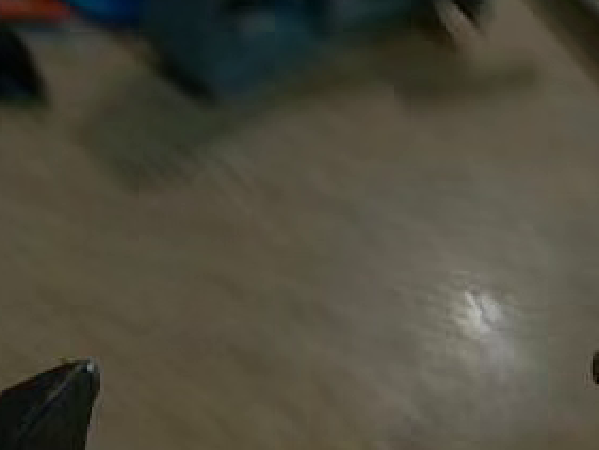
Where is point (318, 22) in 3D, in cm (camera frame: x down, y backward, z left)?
(-5.7, -24.5, -0.5)

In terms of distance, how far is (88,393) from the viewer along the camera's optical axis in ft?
0.345

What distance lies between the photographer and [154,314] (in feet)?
0.569

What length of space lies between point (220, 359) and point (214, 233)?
0.036m

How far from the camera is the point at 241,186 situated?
0.677 feet

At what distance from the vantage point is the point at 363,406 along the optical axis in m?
0.163

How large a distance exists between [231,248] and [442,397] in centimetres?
5.6

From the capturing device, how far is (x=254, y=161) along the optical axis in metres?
0.214

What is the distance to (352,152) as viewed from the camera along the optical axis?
0.727ft

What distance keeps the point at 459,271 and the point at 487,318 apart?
0.014m

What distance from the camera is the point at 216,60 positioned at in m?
0.223

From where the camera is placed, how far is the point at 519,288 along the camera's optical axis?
0.630ft

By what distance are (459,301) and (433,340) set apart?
0.53 inches

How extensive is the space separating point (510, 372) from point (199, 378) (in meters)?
0.063

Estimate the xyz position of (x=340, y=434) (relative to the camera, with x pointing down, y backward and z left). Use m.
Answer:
(0.039, -0.158, -0.007)

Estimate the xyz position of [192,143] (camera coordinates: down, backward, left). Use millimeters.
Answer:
(-20, -217, 27)

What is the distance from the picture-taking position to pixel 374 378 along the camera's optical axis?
0.168 meters

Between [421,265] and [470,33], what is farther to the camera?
[470,33]

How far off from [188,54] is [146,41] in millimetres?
29
